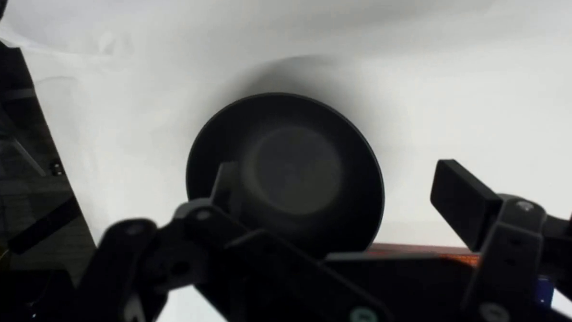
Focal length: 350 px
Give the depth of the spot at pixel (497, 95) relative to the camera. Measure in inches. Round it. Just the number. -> 12
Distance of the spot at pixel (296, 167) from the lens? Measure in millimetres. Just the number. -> 354
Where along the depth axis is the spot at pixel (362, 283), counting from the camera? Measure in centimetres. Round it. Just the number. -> 8
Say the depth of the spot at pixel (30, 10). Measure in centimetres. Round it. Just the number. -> 36
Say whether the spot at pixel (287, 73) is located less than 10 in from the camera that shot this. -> no
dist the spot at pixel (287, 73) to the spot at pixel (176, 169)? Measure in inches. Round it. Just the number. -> 6
